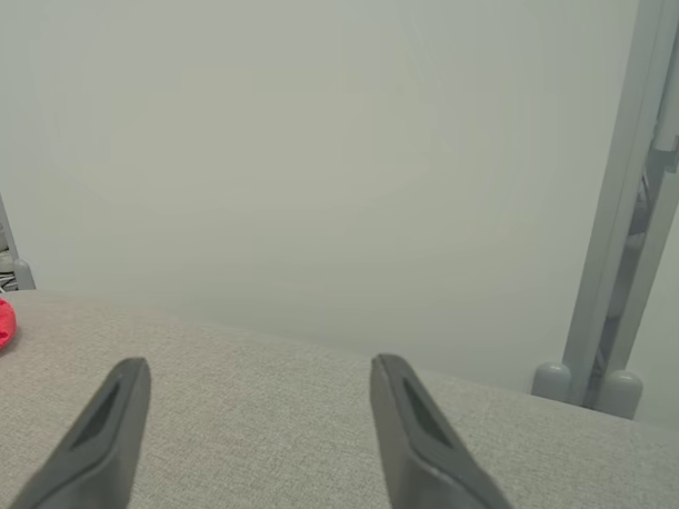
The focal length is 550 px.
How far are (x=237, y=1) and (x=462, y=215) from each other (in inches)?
14.51

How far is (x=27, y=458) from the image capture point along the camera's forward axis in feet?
1.021

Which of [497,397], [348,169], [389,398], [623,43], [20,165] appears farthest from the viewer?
[20,165]

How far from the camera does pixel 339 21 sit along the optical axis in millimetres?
651

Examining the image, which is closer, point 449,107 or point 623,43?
point 623,43

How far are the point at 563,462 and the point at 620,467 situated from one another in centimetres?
3.2

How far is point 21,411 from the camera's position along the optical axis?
358 mm

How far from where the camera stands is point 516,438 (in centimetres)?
36.0

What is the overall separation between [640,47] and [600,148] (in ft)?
0.302

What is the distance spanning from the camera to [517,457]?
34.0 cm

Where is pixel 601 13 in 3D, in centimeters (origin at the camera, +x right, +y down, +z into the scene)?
(23.3, -21.5, 56.4)

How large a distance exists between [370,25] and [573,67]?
0.209 meters

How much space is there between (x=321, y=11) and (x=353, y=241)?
26.9 centimetres

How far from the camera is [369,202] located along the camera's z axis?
2.335 feet

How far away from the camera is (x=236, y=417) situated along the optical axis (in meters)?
0.362

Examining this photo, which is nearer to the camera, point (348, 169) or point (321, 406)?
point (321, 406)

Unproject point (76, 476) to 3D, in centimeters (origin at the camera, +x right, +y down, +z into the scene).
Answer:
(-3.6, 3.0, 6.8)

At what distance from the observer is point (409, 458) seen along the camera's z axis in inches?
3.17

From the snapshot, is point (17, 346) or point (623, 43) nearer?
point (17, 346)

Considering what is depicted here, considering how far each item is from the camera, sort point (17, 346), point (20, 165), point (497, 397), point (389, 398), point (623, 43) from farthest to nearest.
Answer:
point (20, 165) → point (623, 43) → point (17, 346) → point (497, 397) → point (389, 398)

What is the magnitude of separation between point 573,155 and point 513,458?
1.221 feet

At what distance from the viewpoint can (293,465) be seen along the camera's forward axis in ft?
1.039

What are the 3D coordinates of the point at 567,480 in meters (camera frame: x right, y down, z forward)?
(0.129, 0.130, 0.322)
